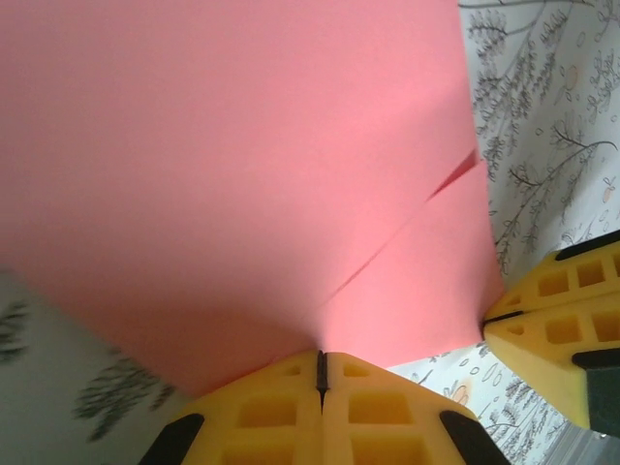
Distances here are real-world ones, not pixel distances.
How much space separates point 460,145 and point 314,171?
0.173ft

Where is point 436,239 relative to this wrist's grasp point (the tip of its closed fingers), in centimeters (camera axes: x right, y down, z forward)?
(3.5, -3.2, 1.8)

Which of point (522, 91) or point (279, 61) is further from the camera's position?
point (522, 91)

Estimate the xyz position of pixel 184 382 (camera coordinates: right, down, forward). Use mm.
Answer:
(-25, 29, 74)

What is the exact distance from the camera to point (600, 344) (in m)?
0.108

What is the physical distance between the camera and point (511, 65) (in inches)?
4.62

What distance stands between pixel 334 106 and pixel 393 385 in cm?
5.8

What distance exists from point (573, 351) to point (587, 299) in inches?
0.74

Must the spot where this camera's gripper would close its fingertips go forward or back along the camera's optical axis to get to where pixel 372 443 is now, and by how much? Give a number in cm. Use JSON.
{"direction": "back", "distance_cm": 3.6}

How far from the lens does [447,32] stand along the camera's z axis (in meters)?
0.095

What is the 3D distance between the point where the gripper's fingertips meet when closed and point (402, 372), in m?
0.039

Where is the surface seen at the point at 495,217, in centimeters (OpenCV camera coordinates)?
(6.5, -0.6, 13.3)

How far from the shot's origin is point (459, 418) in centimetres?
6.1

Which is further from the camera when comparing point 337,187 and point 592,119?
point 592,119

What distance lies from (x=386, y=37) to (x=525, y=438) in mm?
232

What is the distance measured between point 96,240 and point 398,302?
79 mm

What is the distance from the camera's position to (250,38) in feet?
0.216

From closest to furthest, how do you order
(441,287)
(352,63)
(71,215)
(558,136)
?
(71,215) → (352,63) → (441,287) → (558,136)

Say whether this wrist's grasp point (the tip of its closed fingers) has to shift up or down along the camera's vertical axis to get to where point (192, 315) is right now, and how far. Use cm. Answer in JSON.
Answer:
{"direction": "up", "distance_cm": 1.9}

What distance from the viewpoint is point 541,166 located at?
0.146m

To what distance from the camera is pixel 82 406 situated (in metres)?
0.063

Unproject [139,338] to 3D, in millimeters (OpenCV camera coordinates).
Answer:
(-31, 19, 66)

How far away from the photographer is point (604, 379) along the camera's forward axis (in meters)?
0.105

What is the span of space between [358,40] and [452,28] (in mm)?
33

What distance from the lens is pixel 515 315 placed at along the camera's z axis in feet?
0.446

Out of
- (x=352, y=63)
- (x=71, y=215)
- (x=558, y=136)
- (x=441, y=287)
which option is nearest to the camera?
(x=71, y=215)

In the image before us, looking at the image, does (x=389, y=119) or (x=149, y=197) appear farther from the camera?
(x=389, y=119)
